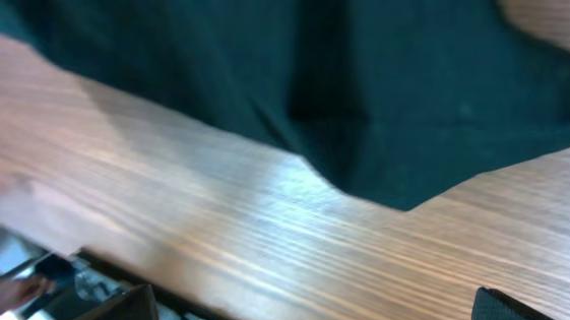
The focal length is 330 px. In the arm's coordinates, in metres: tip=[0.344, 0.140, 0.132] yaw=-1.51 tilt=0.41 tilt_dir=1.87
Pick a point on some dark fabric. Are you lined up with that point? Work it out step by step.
Dark fabric: pixel (402, 89)
Spot straight below the gripper: (409, 136)
Error right in the picture: about -0.007 m
Error up in the picture: about 0.027 m
Picture right, in the arm's axes = (cos(yaw), sin(yaw)) = (cos(-1.51), sin(-1.51)) = (0.061, -0.998)
Picture up, in the arm's axes = (-sin(yaw), cos(yaw)) = (0.998, 0.061)
Move = error right * picture right + error up * picture up = -0.007 * (0.061, -0.998) + 0.027 * (0.998, 0.061) = (0.027, 0.009) m
Goal = tip + move = (0.344, 0.140) + (0.027, 0.009) = (0.371, 0.149) m
Distance to move = sqrt(0.027^2 + 0.009^2) = 0.028 m
Lined up (within 0.02 m)? 0.028 >= 0.02, so no
